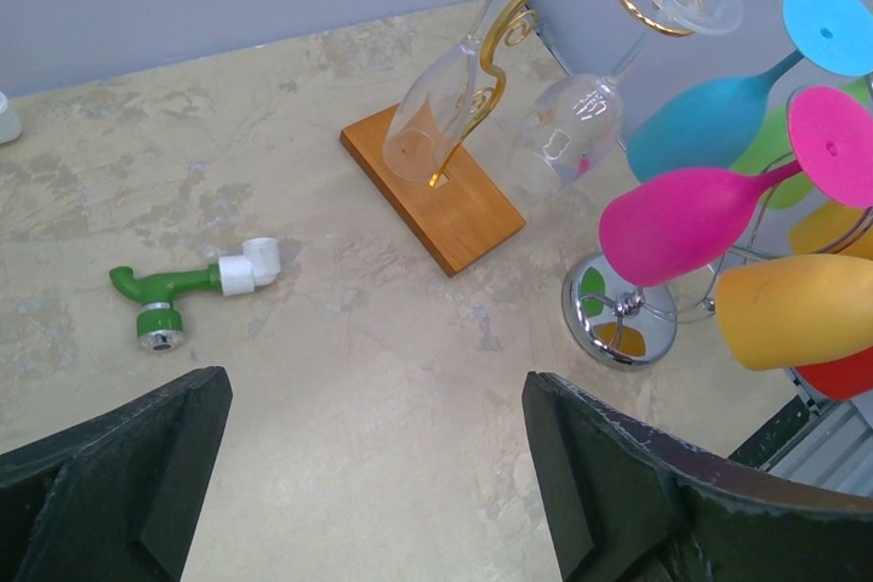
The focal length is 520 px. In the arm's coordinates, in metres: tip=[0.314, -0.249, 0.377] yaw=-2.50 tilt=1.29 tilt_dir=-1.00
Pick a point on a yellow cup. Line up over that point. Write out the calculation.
Yellow cup: at (810, 308)
Spot straight below the gripper: (292, 488)
Offset right in the picture ≈ 0.314 m
Offset up in the picture ≈ 0.098 m
Picture right, in the arm's axes = (cos(yaw), sin(yaw)) = (cos(-2.50), sin(-2.50)) = (-0.801, -0.598)
Picture up, in the arm's axes = (-sin(yaw), cos(yaw)) = (0.598, -0.801)
Move = offset right × picture right + offset up × picture up = 0.314 × (-0.801, -0.598) + 0.098 × (0.598, -0.801) = (-0.193, -0.266) m
Goal = tip + move = (0.314, -0.249) + (-0.193, -0.266) = (0.121, -0.515) m
Length of the move = √((-0.193)² + (-0.266)²) = 0.329 m
Lined up before the move (within 0.02 m)? 0.329 ≥ 0.02, so no
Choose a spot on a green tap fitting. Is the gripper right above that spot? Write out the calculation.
Green tap fitting: at (245, 272)
Spot straight below the gripper: (292, 488)
Offset right in the picture ≈ -0.063 m
Offset up in the picture ≈ 0.187 m
Picture right, in the arm's axes = (cos(yaw), sin(yaw)) = (cos(-2.50), sin(-2.50)) = (-0.801, -0.598)
Picture up, in the arm's axes = (-sin(yaw), cos(yaw)) = (0.598, -0.801)
Move = offset right × picture right + offset up × picture up = -0.063 × (-0.801, -0.598) + 0.187 × (0.598, -0.801) = (0.162, -0.112) m
Goal = tip + move = (0.314, -0.249) + (0.162, -0.112) = (0.476, -0.361) m
Length of the move = √(0.162² + (-0.112)²) = 0.197 m
Lined up (within 0.02 m)? 0.197 ≥ 0.02, so no
